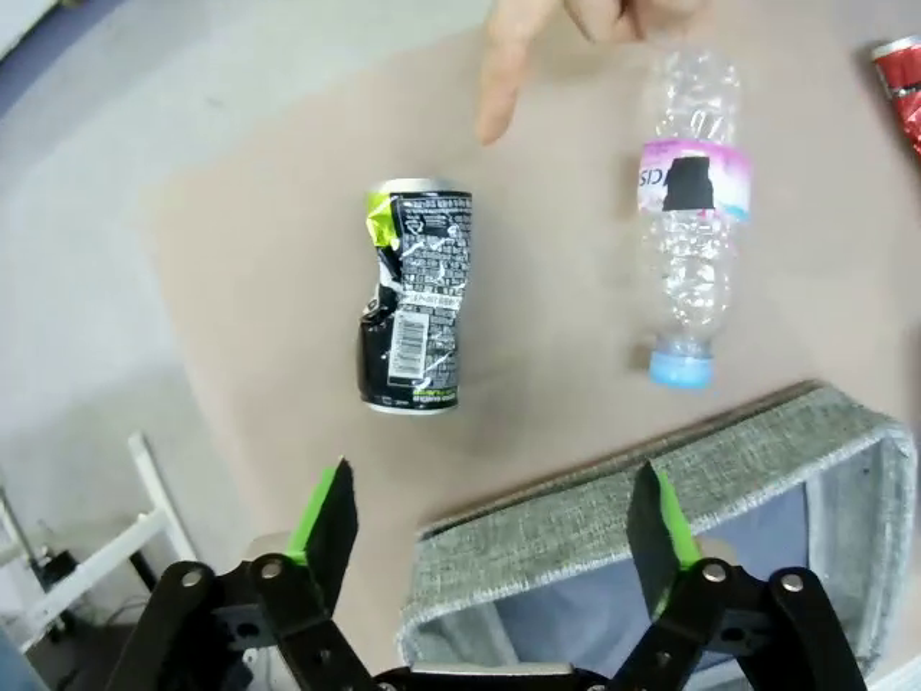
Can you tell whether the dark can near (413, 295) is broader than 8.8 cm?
No
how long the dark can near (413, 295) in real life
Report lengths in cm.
10.8 cm
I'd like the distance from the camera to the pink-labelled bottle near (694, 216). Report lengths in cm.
21.4 cm
